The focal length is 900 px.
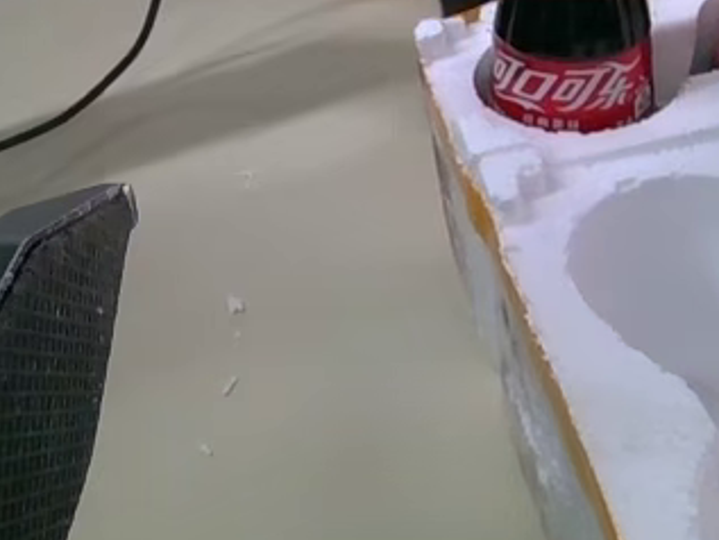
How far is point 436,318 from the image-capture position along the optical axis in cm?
35.9

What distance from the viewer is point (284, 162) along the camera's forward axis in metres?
0.431

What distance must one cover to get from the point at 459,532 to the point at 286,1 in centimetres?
35.1

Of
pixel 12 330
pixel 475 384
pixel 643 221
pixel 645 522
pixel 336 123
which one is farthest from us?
pixel 336 123

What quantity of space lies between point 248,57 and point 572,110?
26.1 centimetres

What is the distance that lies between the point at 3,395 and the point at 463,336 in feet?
0.961

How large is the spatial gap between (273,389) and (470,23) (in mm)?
155

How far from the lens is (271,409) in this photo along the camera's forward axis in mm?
337

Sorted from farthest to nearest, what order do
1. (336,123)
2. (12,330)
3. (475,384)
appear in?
1. (336,123)
2. (475,384)
3. (12,330)

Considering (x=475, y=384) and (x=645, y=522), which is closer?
(x=645, y=522)

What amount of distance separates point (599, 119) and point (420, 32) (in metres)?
0.074

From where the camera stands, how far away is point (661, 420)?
20.9 cm

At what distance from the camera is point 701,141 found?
273 millimetres

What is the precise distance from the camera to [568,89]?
27.6cm

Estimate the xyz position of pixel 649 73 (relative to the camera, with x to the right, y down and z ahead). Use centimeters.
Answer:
(9.3, -6.3, 28.6)

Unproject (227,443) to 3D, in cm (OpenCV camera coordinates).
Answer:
(-4.7, 6.2, 32.9)

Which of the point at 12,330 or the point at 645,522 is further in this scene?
the point at 645,522

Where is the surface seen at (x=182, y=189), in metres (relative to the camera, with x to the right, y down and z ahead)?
(-0.084, -0.039, 0.424)

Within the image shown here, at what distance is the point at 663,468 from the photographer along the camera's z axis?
0.200 meters

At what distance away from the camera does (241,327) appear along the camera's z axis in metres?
0.364

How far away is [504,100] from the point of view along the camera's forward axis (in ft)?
0.955

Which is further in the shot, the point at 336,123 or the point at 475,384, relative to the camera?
the point at 336,123

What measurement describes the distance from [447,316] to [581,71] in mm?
121
